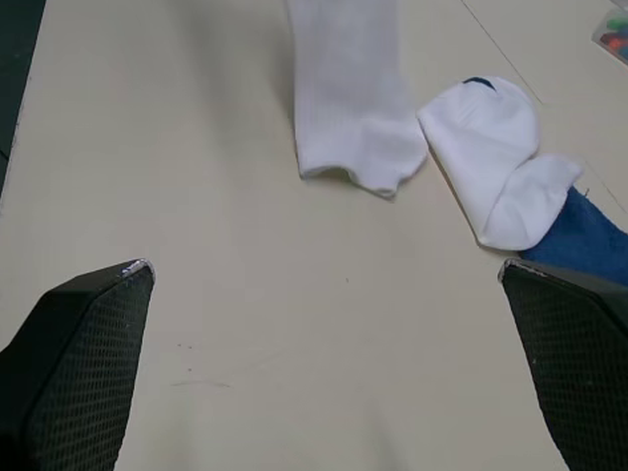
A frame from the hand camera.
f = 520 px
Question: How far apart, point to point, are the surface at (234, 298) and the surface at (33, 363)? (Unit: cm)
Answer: Approx. 18.0 centimetres

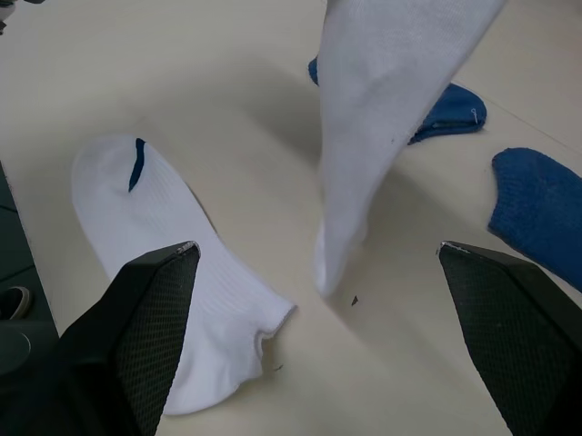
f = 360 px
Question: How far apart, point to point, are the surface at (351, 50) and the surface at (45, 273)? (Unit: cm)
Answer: Approx. 24.5 centimetres

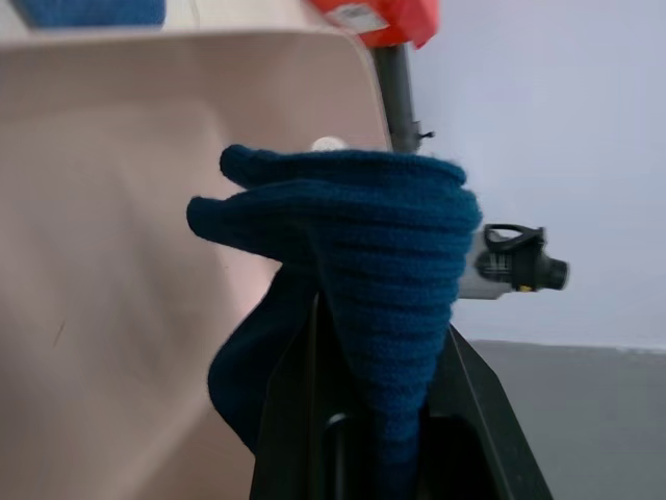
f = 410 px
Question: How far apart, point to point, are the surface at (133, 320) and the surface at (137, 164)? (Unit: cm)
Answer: Approx. 7.1 centimetres

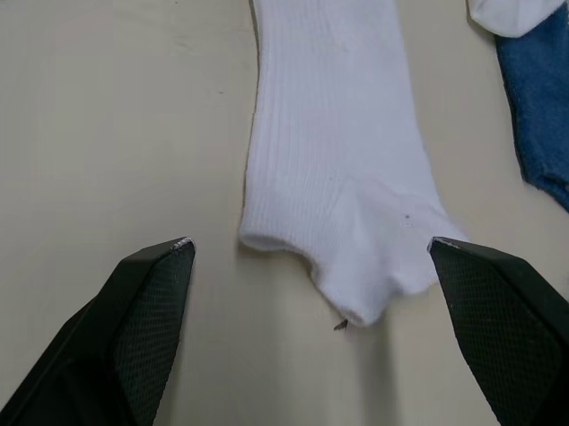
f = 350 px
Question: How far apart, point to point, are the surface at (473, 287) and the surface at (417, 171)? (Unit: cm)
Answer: Approx. 8.5 centimetres

